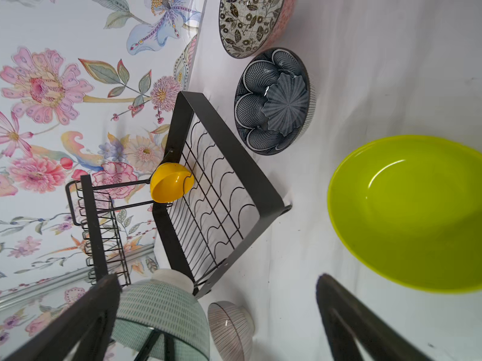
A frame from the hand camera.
<question>The dark blue floral bowl at pixel (275, 92) is the goal: which vertical direction on screen gets the yellow bowl at pixel (171, 172) there?</question>
<answer>up</answer>
<question>What sideways direction in this view does the dark blue floral bowl at pixel (275, 92) need to be moved for it to be in line with the gripper?</question>
<answer>left</answer>
<question>Which horizontal direction in the frame leads the dark blue floral bowl at pixel (275, 92) to the yellow bowl at pixel (171, 172)?</question>
<answer>left</answer>
